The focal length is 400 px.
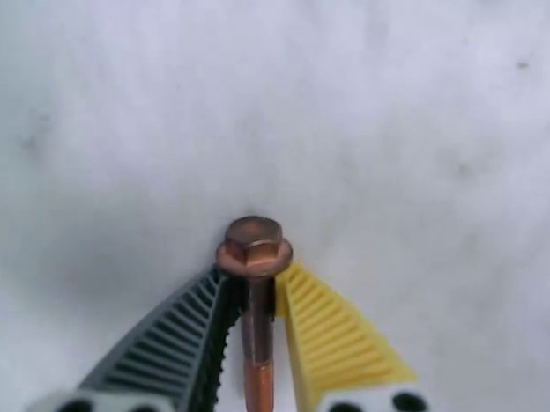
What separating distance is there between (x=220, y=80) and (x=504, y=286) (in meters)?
0.104

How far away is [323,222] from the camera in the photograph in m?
0.115

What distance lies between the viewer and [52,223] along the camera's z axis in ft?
0.381

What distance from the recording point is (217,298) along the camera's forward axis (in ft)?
0.338

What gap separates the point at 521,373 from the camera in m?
0.137

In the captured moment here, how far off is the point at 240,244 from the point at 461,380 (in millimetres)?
97

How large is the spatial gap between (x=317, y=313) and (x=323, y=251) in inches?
0.97

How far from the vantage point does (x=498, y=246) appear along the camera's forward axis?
118 millimetres

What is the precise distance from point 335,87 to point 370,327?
0.059 metres

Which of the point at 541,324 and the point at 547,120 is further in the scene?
the point at 541,324

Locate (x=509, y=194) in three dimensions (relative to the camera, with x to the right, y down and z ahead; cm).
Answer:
(6.5, -0.3, 11.1)

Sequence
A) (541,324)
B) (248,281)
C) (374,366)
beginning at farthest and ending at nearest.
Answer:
(541,324)
(248,281)
(374,366)

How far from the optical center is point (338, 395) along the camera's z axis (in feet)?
0.253

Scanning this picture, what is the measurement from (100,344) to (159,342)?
5.6 centimetres

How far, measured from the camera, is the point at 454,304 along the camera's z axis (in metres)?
0.126

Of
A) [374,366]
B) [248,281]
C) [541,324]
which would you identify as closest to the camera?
[374,366]

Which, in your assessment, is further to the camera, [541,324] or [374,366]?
[541,324]

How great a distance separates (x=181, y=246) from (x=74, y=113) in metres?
0.046

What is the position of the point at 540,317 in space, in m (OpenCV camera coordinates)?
(0.085, 0.036, 0.128)

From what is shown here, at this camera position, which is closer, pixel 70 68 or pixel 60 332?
pixel 70 68

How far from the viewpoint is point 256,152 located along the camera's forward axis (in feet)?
0.351

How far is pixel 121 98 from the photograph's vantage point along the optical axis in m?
0.102

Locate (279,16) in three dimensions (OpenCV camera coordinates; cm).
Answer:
(0.1, -4.5, 9.4)
